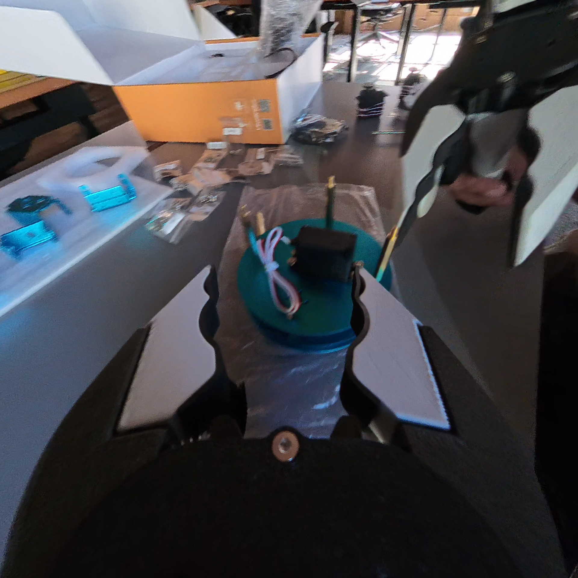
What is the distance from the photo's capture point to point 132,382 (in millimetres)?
68

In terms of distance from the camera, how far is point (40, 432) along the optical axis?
6.89 inches

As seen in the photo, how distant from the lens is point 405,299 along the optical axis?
0.710 ft

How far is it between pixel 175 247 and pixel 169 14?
656 mm

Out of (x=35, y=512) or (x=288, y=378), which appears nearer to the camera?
(x=35, y=512)

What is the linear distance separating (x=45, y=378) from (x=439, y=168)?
343 mm

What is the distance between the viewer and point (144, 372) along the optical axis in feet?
0.234

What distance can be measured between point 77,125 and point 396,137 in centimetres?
149.2

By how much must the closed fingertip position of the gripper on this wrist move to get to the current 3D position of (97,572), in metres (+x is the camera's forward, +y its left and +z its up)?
(-0.116, 0.029, -0.057)

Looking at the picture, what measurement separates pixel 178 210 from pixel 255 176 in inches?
4.87

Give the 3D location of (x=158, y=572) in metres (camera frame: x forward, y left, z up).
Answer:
(0.037, 0.020, -0.043)

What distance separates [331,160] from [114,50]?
542 mm

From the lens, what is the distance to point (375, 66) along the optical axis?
3089 mm

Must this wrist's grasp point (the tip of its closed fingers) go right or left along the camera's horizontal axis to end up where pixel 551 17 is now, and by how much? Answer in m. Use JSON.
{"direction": "right", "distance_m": 0.153}

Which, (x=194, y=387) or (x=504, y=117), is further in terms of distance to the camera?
(x=504, y=117)

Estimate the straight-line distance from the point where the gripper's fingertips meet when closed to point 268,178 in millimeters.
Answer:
250

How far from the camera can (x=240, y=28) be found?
2.447m

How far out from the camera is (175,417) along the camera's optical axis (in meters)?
0.060

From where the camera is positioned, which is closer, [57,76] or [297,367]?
[297,367]

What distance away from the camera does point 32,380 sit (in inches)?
7.82

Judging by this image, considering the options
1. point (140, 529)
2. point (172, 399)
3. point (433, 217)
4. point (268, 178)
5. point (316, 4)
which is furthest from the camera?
point (316, 4)

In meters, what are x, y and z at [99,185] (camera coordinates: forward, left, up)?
(0.347, 0.271, 0.148)

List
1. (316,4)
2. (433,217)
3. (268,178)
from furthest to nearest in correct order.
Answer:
(316,4) > (268,178) > (433,217)

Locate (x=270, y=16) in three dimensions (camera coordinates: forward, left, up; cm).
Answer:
(47.7, 3.7, 53.7)

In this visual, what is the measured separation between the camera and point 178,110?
401 millimetres

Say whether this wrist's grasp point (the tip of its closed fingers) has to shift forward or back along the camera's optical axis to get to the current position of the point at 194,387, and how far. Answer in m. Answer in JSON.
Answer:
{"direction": "back", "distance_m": 0.085}

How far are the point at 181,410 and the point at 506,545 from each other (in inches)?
2.72
